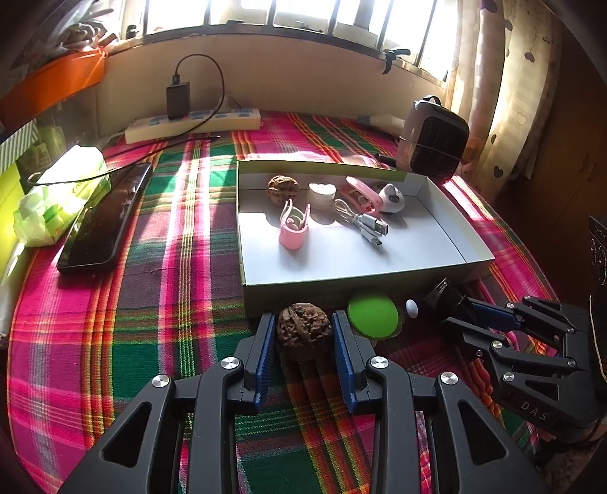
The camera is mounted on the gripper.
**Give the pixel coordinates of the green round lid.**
x=373, y=314

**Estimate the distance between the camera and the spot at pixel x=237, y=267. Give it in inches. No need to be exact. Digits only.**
7

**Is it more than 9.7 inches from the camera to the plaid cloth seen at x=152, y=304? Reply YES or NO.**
NO

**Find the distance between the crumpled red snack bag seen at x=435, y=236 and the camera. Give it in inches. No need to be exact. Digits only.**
No crumpled red snack bag visible

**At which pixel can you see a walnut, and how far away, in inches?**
x=304, y=330, 4 inches

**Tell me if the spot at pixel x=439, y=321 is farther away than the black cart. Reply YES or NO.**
No black cart in view

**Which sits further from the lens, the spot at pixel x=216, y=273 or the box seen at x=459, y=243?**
box seen at x=459, y=243

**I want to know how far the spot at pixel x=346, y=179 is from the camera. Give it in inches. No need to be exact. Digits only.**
9

